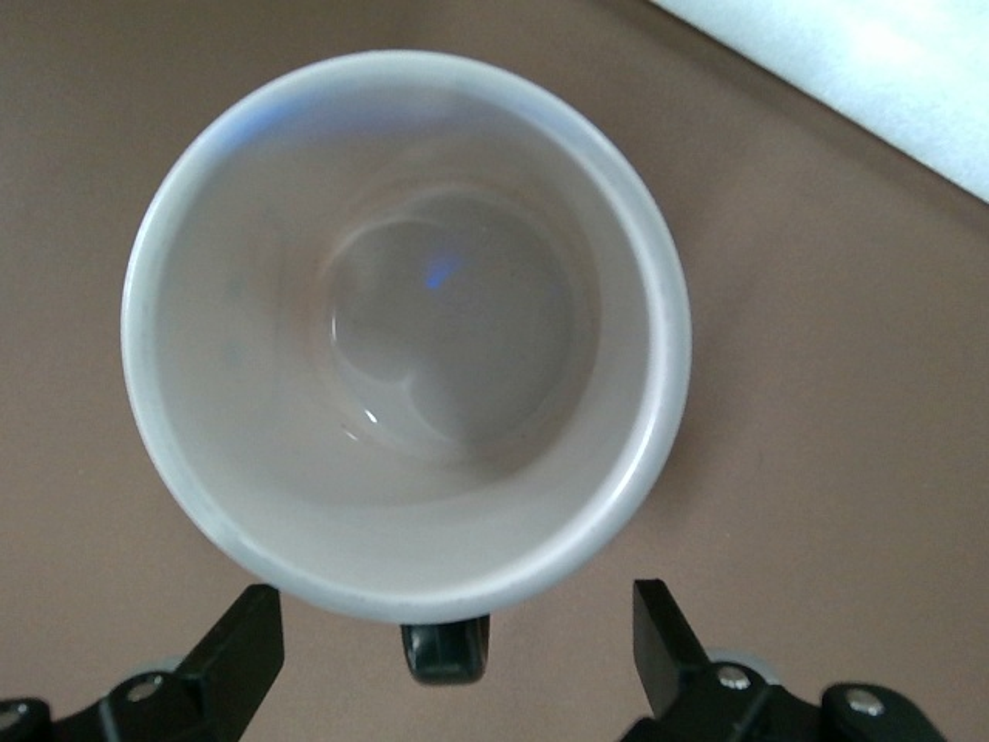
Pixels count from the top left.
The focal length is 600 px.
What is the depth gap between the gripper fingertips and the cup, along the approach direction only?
3.1 centimetres
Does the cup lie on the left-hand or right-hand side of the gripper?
left
